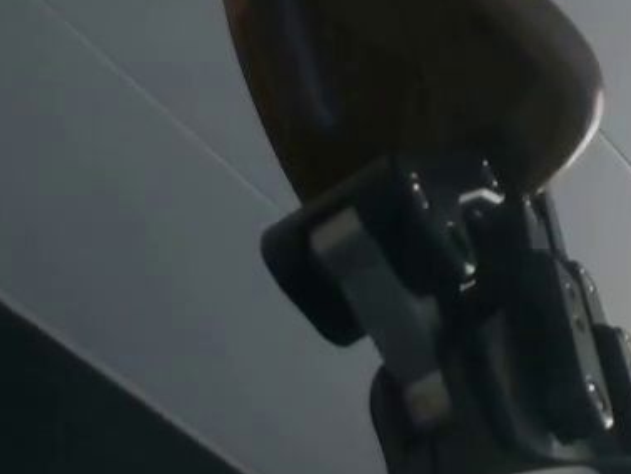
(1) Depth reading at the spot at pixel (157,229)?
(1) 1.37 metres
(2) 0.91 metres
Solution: 1
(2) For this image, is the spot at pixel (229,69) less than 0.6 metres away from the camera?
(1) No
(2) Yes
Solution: 1
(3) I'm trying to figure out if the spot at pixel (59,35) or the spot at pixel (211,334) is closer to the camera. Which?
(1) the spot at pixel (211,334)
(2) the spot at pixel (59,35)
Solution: 2
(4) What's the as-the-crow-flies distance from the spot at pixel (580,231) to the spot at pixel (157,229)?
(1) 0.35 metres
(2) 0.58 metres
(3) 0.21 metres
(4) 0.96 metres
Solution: 2
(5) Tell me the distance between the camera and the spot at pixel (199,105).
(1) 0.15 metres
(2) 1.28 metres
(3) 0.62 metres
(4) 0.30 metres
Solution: 2
